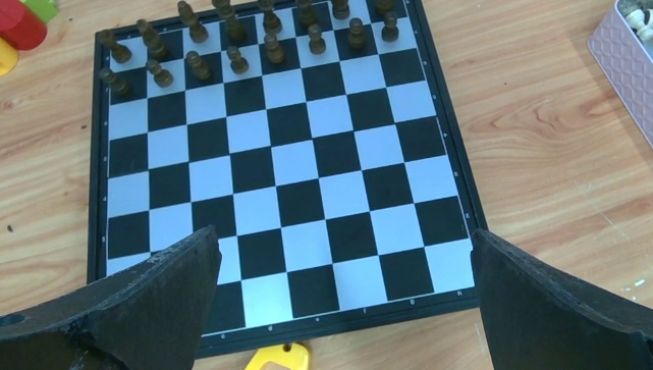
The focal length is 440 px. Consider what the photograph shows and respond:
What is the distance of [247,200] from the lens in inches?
14.24

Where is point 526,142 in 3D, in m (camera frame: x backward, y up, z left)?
(-0.373, 0.037, -0.173)

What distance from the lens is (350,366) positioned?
0.33 metres

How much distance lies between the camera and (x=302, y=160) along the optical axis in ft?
1.21

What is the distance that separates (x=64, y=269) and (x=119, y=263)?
0.210ft

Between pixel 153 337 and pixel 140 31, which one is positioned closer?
pixel 153 337

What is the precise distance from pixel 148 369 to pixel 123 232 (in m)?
0.29

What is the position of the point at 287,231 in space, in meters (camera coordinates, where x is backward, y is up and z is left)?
(-0.349, -0.037, 0.030)

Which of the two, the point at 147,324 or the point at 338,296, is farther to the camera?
the point at 338,296

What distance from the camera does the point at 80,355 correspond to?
0.07m

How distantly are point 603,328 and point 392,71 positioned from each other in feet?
1.11

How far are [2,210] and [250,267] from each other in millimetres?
245

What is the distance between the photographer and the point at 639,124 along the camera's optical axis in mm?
365

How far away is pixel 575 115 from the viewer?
1.235 ft

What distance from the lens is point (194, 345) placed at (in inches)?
5.01

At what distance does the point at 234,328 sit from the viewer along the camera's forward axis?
0.33 meters

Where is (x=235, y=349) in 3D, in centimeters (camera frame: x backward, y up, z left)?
(-32.4, -12.0, 6.6)

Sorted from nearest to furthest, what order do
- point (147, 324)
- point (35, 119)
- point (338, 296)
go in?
point (147, 324) → point (338, 296) → point (35, 119)

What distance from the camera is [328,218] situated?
34.9 centimetres

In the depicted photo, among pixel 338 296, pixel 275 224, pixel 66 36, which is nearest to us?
pixel 338 296

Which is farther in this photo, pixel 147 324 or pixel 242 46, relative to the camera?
pixel 242 46

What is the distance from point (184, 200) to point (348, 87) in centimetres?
16.9

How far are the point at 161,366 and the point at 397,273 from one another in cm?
24.3
